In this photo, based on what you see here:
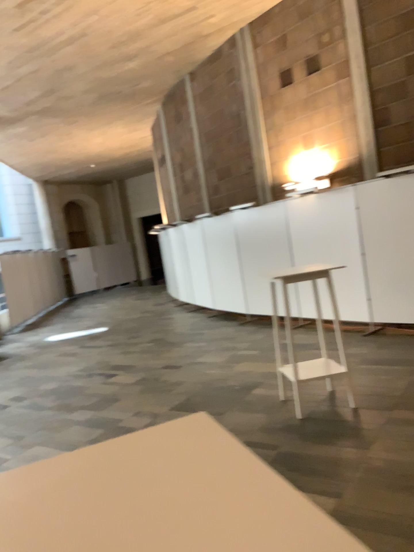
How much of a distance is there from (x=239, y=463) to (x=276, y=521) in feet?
0.55

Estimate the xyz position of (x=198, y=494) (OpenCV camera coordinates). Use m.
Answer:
(-0.01, 0.35, 0.73)

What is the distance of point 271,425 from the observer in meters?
3.67

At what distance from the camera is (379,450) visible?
3.06m

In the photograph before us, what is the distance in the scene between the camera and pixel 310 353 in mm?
4906

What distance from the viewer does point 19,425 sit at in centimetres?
457

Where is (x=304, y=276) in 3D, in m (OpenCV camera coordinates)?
(0.81, 0.05, 3.85)

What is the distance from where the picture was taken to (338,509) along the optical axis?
2.50m

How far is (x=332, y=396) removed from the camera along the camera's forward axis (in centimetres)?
406

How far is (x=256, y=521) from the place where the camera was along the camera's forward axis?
64cm

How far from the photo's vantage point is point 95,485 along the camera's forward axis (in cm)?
80

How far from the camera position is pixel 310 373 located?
4.41 m

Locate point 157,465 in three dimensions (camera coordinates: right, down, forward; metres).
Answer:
(-0.09, 0.35, 0.84)

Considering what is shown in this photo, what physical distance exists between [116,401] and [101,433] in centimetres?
70
